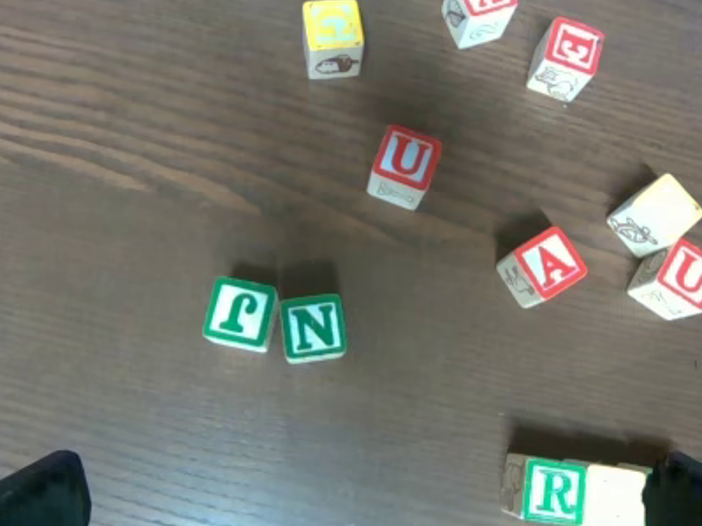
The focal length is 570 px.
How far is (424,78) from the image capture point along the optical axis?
0.344m

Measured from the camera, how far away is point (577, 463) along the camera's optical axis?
27.0cm

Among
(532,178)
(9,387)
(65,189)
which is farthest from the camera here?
(532,178)

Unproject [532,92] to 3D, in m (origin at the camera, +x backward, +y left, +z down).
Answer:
(-0.347, -0.110, -0.103)

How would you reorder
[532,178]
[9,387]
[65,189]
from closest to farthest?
[9,387]
[65,189]
[532,178]

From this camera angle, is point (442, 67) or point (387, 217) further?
point (442, 67)

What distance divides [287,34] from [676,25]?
248mm

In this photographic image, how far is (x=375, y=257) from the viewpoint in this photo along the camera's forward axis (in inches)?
12.40

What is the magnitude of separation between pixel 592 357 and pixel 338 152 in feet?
0.597

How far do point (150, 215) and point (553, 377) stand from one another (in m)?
0.235

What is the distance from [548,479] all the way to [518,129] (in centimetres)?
19.7

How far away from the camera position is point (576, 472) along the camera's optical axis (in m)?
0.266

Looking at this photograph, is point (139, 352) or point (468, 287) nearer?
point (139, 352)

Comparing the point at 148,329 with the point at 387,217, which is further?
the point at 387,217

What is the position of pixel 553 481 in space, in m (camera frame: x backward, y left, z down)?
(-0.264, -0.096, 0.103)

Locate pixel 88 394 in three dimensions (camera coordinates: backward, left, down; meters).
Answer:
(-0.288, 0.132, 0.067)

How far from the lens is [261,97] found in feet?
1.092

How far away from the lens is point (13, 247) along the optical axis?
0.303 m

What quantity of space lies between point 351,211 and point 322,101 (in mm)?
69

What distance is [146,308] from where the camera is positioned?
0.300m

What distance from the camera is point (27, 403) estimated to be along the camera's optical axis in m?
0.285

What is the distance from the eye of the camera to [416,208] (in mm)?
323

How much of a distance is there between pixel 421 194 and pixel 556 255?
0.249 ft
